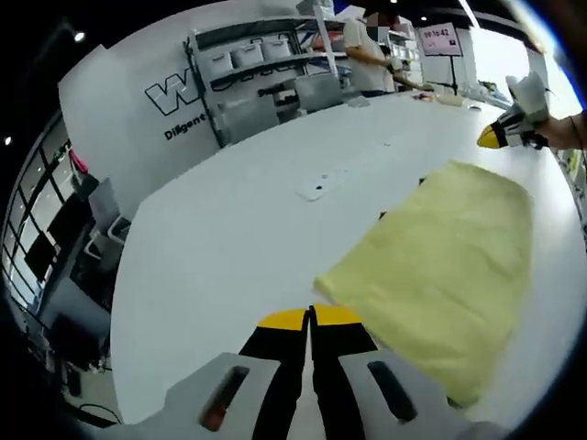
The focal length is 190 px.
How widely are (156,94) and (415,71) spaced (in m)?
4.898

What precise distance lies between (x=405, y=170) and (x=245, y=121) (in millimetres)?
1648

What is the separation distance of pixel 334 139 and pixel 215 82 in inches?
73.56

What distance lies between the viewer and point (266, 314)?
18.2 cm

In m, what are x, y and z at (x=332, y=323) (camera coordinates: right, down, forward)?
(0.017, 0.051, 0.086)

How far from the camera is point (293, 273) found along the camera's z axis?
0.215 m

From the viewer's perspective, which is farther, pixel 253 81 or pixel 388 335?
pixel 253 81

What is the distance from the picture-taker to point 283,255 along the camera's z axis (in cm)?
23.9

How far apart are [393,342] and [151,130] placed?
101.28 inches

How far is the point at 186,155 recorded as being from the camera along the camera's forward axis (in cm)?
199.5

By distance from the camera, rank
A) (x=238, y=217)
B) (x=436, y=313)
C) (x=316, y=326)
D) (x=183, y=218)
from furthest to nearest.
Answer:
1. (x=183, y=218)
2. (x=238, y=217)
3. (x=436, y=313)
4. (x=316, y=326)

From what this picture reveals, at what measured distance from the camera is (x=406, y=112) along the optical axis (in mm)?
626

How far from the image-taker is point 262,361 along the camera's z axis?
5.7 cm

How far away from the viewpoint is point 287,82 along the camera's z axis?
216.3 cm

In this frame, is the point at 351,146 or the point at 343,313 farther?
the point at 351,146

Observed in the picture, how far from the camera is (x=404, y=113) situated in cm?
61.9

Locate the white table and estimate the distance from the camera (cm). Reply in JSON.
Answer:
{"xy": [228, 238], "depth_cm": 29.0}

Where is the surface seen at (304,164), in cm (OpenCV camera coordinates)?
(1.5, -12.2, 41.9)
